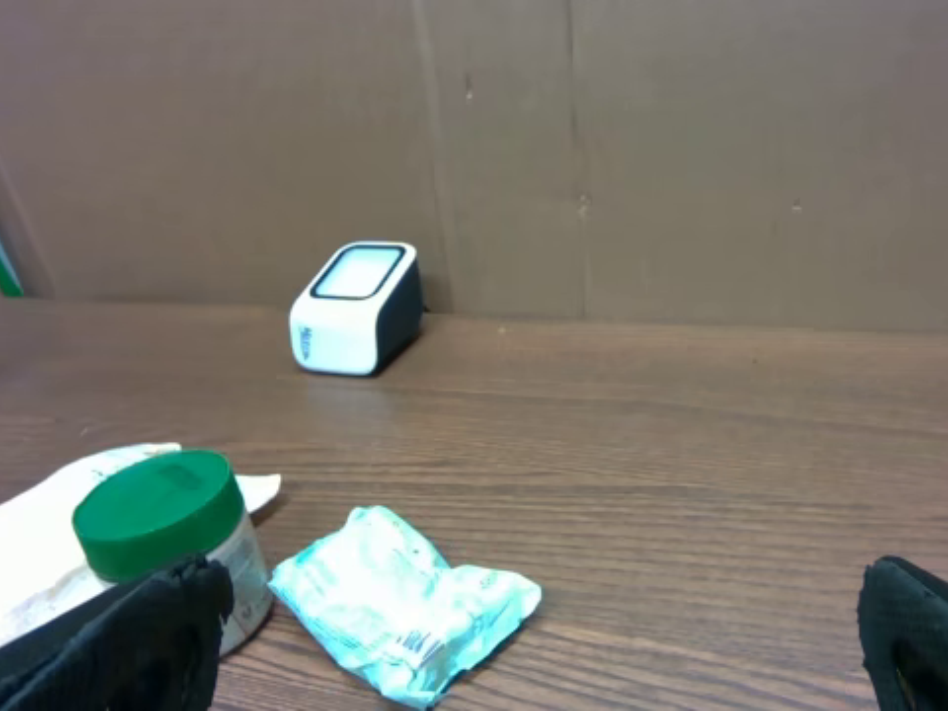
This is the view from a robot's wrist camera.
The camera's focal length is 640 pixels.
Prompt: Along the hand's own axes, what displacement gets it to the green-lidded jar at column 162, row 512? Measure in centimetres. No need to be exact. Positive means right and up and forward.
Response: [-17, -11, 15]

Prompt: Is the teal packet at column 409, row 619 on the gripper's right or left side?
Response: left

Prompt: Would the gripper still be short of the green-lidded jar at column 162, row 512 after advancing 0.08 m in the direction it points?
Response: yes

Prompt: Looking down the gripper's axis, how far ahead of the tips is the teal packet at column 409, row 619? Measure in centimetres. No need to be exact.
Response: 14

